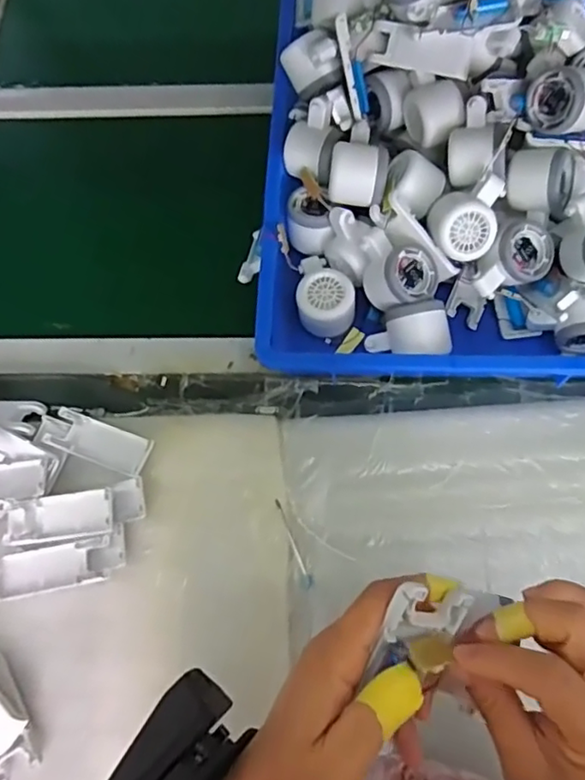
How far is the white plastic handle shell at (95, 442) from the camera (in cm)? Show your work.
Endpoints: (42, 419), (146, 461)
Actual size ≈ 11.0 cm
Size in the image = √((146 - 42)² + (461 - 419)²) = 112 px
Focal length ≈ 580 px
Distance = focal length · actual size / size in the image = 580 · 11.0 / 112 = 57.0 cm
